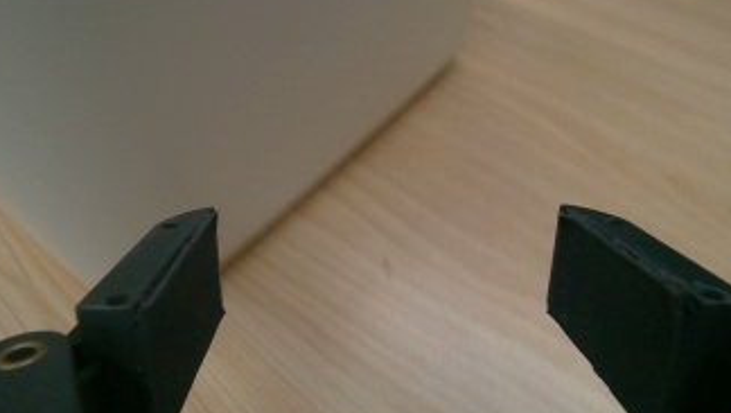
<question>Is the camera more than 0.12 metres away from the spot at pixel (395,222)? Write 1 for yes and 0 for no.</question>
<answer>1</answer>
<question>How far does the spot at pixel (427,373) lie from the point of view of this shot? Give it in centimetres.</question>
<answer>18.7 centimetres.</answer>
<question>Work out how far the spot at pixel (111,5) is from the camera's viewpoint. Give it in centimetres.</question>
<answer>Depth: 10.8 centimetres.</answer>
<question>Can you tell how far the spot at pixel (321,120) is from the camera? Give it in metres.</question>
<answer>Roughly 0.206 metres.</answer>
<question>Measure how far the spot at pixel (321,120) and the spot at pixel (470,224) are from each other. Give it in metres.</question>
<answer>Roughly 0.083 metres in a straight line.</answer>
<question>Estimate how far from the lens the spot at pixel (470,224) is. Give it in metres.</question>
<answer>Close to 0.228 metres.</answer>
